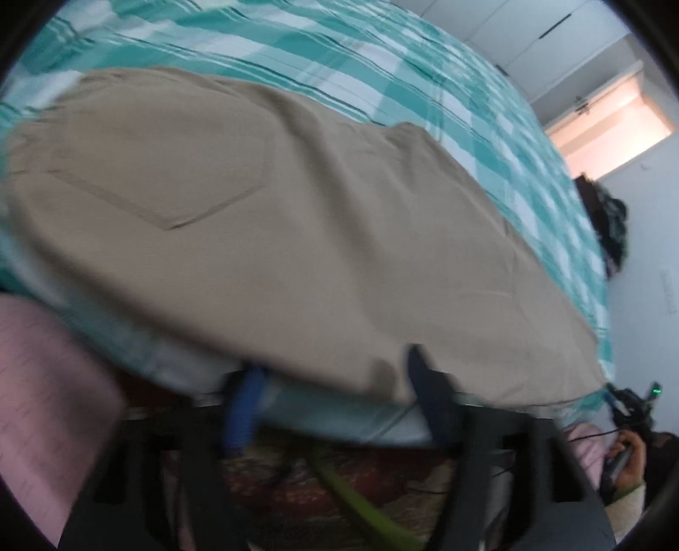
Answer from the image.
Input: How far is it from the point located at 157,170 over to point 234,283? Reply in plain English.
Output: The segment joining the point located at 157,170 and point 234,283 has a length of 3.1 inches.
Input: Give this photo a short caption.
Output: Beige garment laid on a checked bedspread
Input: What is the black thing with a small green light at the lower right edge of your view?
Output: It looks like a handheld device or gripper, held in a person's hand.
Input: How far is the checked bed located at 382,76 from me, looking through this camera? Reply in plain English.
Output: The distance between the camera and the checked bed located at 382,76 comes out to 11.9 inches.
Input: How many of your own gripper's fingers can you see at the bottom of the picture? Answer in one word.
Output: Two
